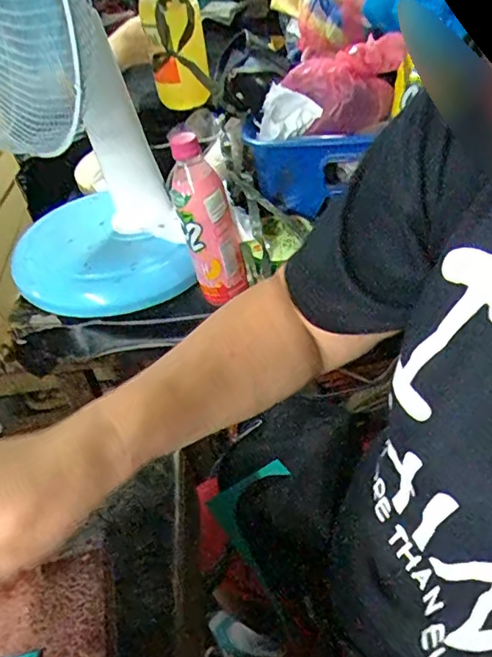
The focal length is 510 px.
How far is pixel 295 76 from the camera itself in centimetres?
64.6

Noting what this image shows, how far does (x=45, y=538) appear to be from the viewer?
0.231 metres

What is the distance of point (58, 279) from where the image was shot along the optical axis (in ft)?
2.209

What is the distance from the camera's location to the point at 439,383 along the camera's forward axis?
245 millimetres

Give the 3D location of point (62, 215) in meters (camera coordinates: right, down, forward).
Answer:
(-0.278, -0.170, 0.799)

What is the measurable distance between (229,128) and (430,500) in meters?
0.618

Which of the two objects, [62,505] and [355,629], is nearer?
[62,505]

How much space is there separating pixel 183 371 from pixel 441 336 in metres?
0.151

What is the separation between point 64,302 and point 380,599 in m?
0.507

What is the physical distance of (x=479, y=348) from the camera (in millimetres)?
226

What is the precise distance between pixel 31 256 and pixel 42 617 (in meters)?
0.541

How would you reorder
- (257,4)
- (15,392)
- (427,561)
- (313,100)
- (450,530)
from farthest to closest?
(257,4)
(15,392)
(313,100)
(427,561)
(450,530)

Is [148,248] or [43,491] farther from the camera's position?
[148,248]

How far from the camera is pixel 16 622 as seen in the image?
275 millimetres

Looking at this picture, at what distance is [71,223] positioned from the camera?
0.772m

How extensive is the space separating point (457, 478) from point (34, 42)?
45.3 centimetres

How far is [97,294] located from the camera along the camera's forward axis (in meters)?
0.675

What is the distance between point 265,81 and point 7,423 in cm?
91.3

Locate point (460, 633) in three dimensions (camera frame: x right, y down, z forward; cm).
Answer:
(11.0, 15.6, 24.8)

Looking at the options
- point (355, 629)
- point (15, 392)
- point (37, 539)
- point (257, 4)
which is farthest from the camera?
point (257, 4)

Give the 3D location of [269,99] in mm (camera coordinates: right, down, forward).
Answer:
(29, -281, 647)

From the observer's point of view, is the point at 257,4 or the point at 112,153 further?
the point at 257,4

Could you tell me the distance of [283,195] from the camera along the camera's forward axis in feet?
2.204
